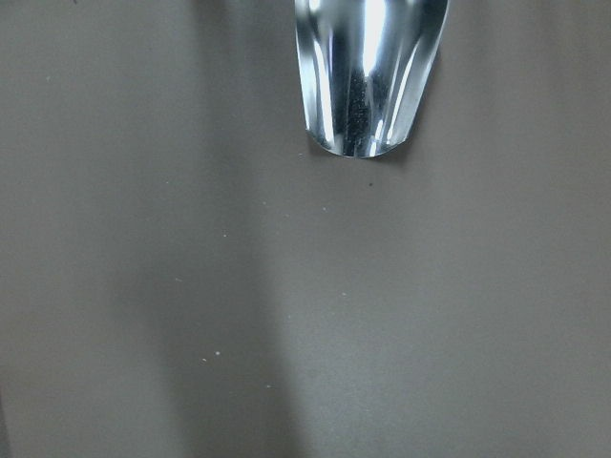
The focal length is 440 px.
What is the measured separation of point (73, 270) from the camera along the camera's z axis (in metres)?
0.327

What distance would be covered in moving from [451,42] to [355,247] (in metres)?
0.160

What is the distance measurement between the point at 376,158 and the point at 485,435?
21.6 centimetres

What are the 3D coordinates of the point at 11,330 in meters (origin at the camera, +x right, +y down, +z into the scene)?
(-0.221, 0.077, 0.330)

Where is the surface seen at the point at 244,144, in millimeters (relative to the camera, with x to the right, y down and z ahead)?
(-45, -60, 319)

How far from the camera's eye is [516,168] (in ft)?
1.030

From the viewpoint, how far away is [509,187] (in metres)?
0.315

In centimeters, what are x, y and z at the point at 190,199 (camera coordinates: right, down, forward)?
(-8.5, -2.0, 32.2)

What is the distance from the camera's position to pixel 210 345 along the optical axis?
1.067 ft

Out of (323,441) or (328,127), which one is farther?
(323,441)

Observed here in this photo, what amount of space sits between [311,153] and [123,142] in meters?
0.137

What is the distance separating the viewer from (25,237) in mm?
327

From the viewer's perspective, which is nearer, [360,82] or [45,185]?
[360,82]

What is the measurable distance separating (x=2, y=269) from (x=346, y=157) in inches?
10.56

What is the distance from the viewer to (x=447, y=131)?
12.38 inches

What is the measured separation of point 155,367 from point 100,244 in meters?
0.100

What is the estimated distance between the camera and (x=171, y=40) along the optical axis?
31.8 cm

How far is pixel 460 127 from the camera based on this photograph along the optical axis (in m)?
0.314

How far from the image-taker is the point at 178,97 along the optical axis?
12.57 inches

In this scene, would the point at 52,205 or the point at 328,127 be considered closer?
the point at 328,127

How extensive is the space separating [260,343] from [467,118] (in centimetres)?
22.0
